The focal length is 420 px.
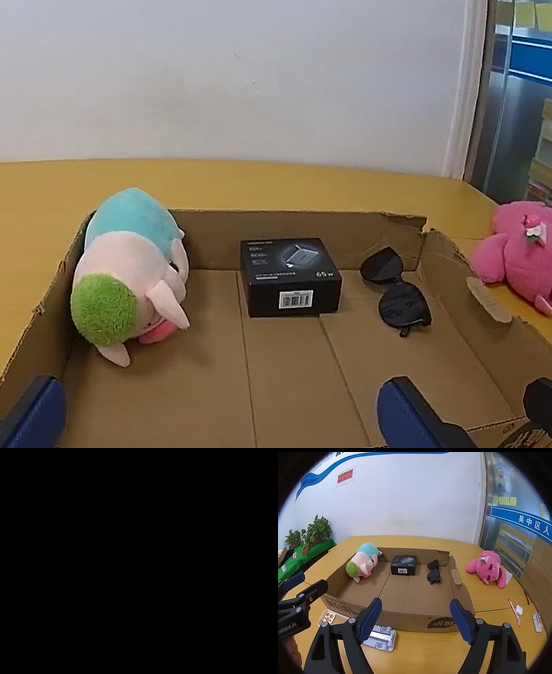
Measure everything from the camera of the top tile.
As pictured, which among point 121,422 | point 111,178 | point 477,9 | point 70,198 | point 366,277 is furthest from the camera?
point 477,9

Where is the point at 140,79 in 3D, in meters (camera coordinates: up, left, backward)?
(0.338, 0.303, -0.892)

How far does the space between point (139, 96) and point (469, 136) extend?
88.4 centimetres

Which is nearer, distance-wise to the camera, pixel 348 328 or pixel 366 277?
pixel 348 328

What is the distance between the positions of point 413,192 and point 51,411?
94.3 cm

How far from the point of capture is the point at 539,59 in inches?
33.82

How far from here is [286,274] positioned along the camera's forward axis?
442mm

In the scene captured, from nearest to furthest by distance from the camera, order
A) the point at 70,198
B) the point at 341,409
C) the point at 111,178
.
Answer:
the point at 341,409
the point at 70,198
the point at 111,178

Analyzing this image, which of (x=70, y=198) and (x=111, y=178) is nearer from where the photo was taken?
(x=70, y=198)

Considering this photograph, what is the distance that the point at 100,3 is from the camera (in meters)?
0.80

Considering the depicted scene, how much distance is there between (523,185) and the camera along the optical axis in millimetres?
976

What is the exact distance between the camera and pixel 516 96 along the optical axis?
38.28 inches

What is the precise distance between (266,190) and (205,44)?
0.38m

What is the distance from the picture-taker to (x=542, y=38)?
83.3 centimetres

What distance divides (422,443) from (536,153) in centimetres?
107.9

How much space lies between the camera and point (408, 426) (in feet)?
0.30

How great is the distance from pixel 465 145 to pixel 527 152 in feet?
0.62

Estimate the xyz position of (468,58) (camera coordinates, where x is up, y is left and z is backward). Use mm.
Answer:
(455, -532, -996)

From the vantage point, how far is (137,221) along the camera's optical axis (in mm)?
378

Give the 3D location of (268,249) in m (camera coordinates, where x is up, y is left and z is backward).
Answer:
(-0.029, 0.008, -0.488)

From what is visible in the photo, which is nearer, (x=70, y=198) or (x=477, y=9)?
(x=70, y=198)

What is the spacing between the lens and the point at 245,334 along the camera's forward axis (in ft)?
1.35

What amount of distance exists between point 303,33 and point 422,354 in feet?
2.54
